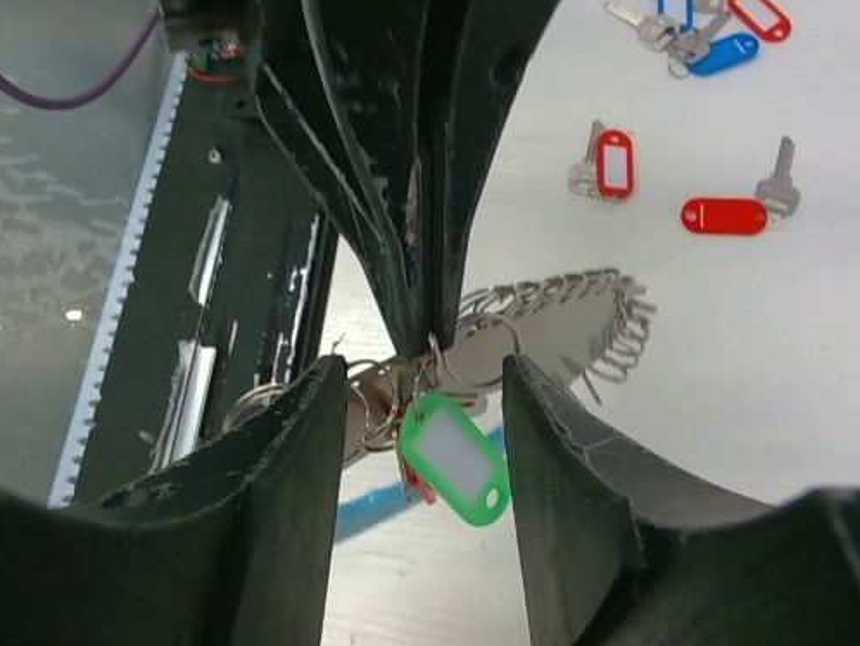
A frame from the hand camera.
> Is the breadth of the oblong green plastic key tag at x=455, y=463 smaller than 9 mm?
no
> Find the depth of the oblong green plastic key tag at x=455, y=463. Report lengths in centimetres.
18.6
